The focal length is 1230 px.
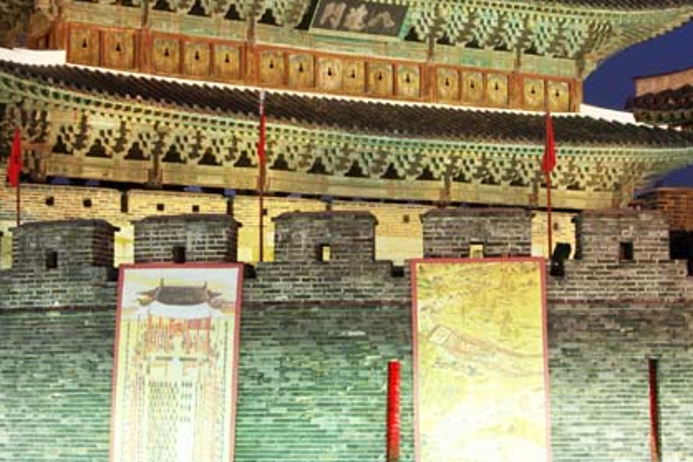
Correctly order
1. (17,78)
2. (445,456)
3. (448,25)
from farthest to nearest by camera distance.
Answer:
(448,25)
(17,78)
(445,456)

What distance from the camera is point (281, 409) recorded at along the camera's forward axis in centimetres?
1438

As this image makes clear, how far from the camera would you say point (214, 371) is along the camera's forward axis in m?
14.6

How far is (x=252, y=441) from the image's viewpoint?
14.4 meters

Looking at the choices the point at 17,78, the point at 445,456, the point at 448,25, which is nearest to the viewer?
the point at 445,456

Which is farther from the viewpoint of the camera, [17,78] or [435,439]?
[17,78]

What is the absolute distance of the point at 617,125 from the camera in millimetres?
25133

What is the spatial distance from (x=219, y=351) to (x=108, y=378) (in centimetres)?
145

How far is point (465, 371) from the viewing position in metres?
14.1

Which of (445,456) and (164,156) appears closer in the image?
(445,456)

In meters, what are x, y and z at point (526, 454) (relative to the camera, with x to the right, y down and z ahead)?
(2.04, 2.54, 13.91)

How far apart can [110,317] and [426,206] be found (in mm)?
9797

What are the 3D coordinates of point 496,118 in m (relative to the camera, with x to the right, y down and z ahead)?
(2.98, -2.24, 24.31)

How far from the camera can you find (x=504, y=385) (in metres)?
14.1

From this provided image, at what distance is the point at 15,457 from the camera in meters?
15.3

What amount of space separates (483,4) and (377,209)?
187 inches

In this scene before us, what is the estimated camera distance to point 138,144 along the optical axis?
21839 millimetres

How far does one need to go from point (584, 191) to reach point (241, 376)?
40.9 feet

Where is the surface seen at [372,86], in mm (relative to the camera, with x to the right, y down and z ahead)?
(522, -2859, 24464)

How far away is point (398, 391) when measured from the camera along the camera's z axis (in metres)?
14.2

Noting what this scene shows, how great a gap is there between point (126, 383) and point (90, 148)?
766cm

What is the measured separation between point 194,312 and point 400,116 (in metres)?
9.64

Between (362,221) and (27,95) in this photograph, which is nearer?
(362,221)
